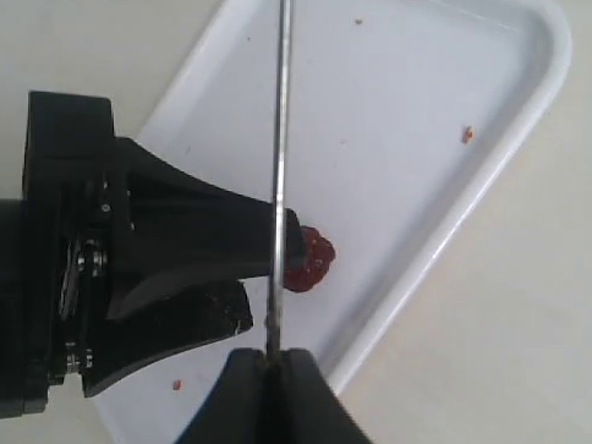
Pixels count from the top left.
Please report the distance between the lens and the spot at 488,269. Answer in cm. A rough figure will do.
22
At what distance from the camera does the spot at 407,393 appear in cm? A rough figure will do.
22
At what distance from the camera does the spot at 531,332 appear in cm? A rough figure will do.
20
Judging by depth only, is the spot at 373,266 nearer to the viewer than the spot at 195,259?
nope
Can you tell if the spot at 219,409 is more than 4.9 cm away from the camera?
yep
